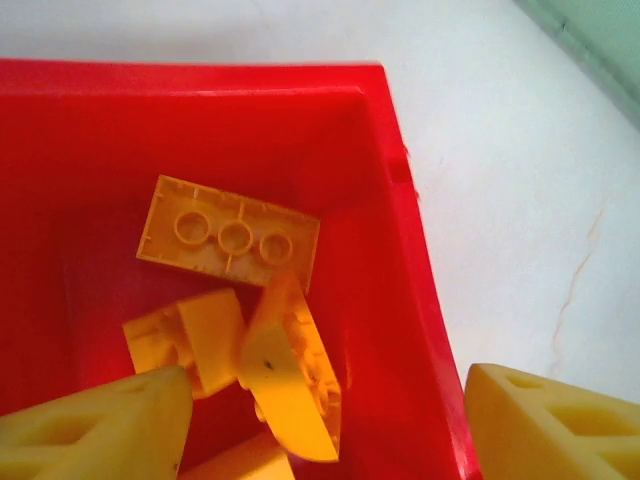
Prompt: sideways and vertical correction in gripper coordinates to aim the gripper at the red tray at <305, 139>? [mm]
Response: left by 7mm; up by 45mm

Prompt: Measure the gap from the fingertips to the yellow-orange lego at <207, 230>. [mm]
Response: 73mm

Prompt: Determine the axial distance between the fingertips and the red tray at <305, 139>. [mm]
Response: 64mm

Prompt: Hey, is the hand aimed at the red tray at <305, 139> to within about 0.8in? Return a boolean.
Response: false

